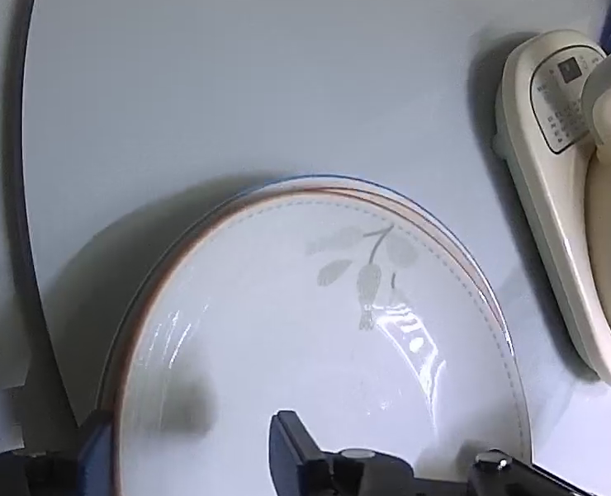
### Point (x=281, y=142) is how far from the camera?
28.0 centimeters.

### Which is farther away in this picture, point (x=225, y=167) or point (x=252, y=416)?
Point (x=225, y=167).

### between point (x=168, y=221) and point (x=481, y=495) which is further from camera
Point (x=168, y=221).

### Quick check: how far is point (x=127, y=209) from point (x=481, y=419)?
16.6 centimeters.

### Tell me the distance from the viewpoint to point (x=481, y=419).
24.3 centimeters.

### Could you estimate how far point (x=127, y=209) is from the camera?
23.5 centimeters.

